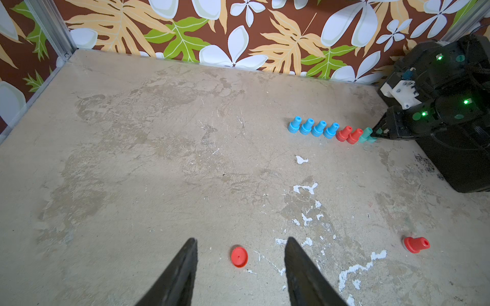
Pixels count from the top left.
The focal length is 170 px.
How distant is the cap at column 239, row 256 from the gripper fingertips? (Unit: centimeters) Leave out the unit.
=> 20.2
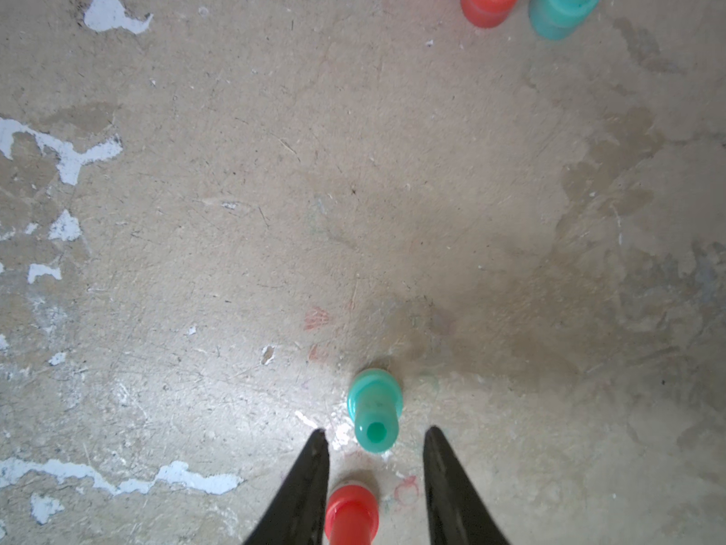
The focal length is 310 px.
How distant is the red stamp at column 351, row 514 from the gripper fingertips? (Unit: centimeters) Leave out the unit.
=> 6.6
